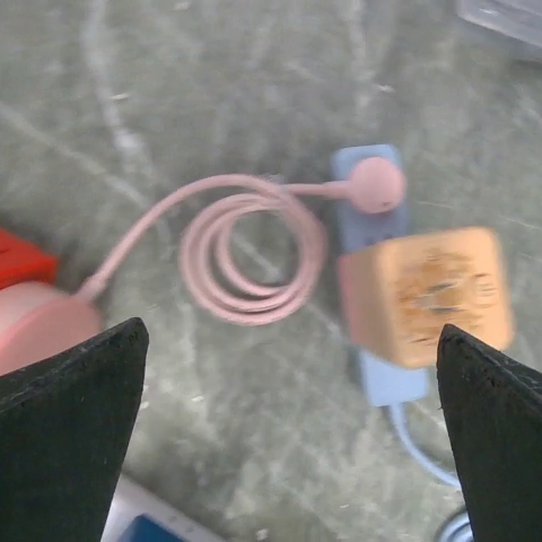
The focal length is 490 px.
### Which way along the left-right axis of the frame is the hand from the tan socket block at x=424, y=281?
left

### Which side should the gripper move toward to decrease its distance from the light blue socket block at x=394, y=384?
right

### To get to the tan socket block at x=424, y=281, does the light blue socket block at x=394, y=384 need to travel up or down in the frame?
up

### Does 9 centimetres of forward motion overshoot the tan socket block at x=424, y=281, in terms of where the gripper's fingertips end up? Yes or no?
yes

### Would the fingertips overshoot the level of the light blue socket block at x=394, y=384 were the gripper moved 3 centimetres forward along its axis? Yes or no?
no

